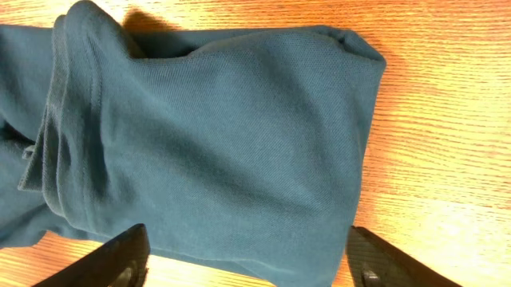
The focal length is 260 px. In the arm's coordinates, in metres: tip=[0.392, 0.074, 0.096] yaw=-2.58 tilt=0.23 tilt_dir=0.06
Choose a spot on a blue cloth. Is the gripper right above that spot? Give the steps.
Blue cloth: at (196, 139)
Going straight down, the gripper lands at: (277, 162)
Offset right in the picture ≈ -0.055 m
Offset up in the picture ≈ 0.010 m
Picture right, in the arm's axes = (cos(yaw), sin(yaw)) = (cos(-2.58), sin(-2.58)) = (-0.846, -0.533)
Picture up, in the arm's axes = (-sin(yaw), cos(yaw)) = (0.533, -0.846)
Move = offset right × picture right + offset up × picture up = -0.055 × (-0.846, -0.533) + 0.010 × (0.533, -0.846) = (0.052, 0.021) m
New position = tip + move = (0.392, 0.074) + (0.052, 0.021) = (0.444, 0.095) m
Length of the move = √(0.052² + 0.021²) = 0.056 m
Lined up (within 0.02 m)? 0.056 ≥ 0.02, so no
